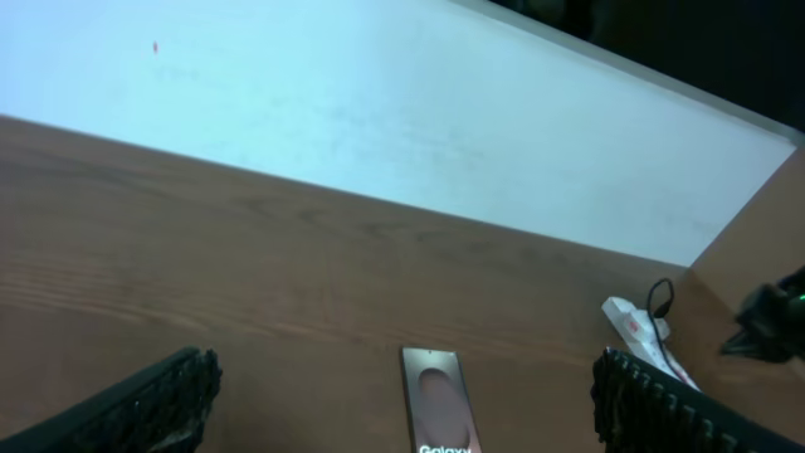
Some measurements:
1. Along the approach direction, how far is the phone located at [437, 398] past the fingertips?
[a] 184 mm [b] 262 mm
[b] 262 mm
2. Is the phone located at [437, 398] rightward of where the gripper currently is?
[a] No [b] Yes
[b] Yes
